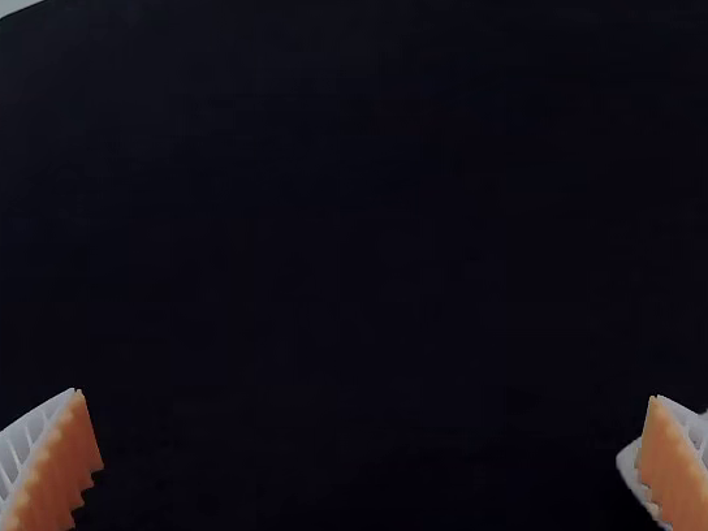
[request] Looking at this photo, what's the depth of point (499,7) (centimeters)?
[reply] 45.8 centimeters
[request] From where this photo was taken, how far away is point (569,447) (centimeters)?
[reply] 25.7 centimeters
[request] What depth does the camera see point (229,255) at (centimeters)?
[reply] 33.6 centimeters
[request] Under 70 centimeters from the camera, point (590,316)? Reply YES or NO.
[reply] YES
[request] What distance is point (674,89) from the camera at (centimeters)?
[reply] 38.9 centimeters
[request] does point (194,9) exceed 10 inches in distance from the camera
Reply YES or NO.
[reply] YES
